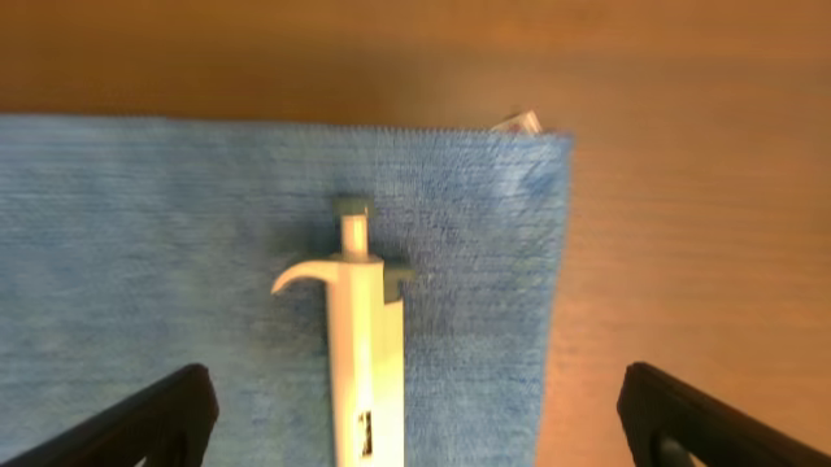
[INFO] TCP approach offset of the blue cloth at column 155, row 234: 7.8 centimetres.
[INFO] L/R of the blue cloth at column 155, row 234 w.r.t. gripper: Left.
